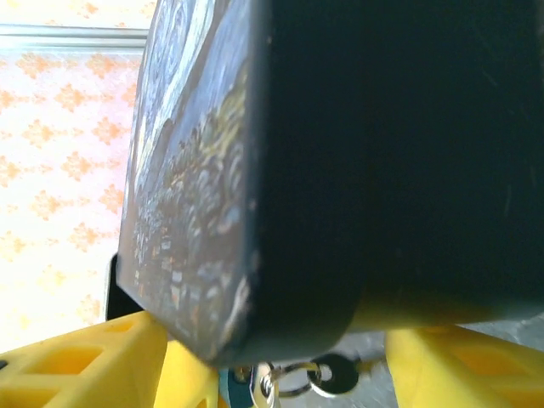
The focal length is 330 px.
From the camera's viewpoint, is the spot at pixel x=51, y=367 closer in than the spot at pixel x=512, y=337? Yes or no?
yes

How far is the spot at pixel x=80, y=366 from me, looking through this camera?
About 7.4 cm.

distance from camera to the spot at pixel x=477, y=361?
Its depth is about 7.1 cm.

If I drew a straight line from the spot at pixel x=54, y=199 to the spot at pixel x=512, y=337, how long would it be?
About 74.0 cm.

distance from camera to the spot at pixel x=39, y=116?
Approximately 65.0 cm.

How far is the spot at pixel x=54, y=199 from me, looking through this camera?
Roughly 64.3 cm.

What's the distance from my viewpoint to the spot at pixel x=99, y=150?
The depth is 67.4 cm.

